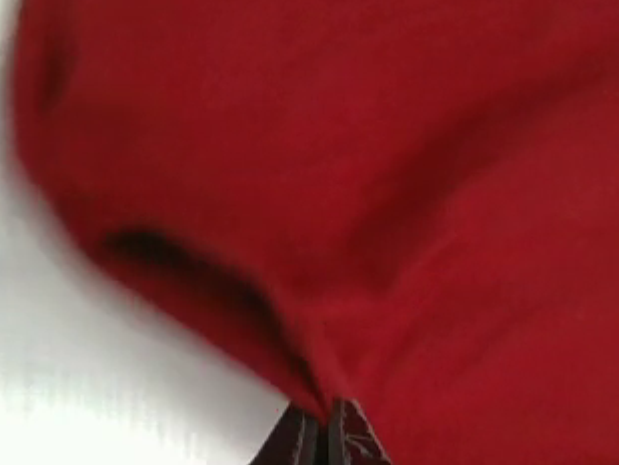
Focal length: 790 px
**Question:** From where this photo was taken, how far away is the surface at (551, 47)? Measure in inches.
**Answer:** 11.7 in, roughly.

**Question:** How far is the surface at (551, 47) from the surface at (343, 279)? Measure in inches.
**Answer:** About 4.7 in apart.

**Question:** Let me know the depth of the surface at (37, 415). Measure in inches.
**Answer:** It's roughly 9.1 in from the lens.

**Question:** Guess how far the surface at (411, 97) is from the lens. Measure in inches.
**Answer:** Estimated at 10.8 in.

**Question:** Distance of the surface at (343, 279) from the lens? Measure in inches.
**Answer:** The camera is 10.4 in from the surface at (343, 279).

